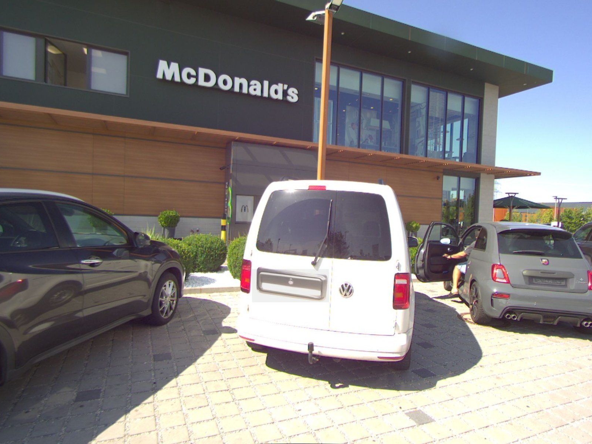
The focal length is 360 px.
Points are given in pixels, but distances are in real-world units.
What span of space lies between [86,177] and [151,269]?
9.92m

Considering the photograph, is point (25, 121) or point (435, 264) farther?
point (25, 121)

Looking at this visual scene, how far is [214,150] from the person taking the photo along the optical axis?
46.7 ft

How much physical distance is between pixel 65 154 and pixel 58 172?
606 mm

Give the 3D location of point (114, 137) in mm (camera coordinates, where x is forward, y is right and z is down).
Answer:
(12817, -6314, -2816)

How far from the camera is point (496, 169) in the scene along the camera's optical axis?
19614mm

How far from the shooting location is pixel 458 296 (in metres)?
6.69

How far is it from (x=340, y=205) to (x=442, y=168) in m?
17.6

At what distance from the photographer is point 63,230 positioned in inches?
126

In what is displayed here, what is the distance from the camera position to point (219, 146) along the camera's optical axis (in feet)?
46.9

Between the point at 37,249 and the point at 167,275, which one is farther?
the point at 167,275

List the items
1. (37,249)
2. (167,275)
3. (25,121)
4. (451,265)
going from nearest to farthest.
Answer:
(37,249) < (167,275) < (451,265) < (25,121)

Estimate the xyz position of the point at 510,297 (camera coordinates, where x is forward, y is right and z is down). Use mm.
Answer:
(4839, 2877, 974)

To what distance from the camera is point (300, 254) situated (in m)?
3.24

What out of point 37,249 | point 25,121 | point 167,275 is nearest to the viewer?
point 37,249

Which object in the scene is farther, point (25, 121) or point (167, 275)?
point (25, 121)

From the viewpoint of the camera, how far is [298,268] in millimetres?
3239

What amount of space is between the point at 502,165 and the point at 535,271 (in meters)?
16.0

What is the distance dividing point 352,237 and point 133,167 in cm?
1196

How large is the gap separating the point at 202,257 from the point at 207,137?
7278 millimetres

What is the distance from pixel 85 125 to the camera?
1244cm

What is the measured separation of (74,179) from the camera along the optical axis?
40.8 feet

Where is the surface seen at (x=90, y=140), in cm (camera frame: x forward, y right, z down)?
(1255, -699, -268)
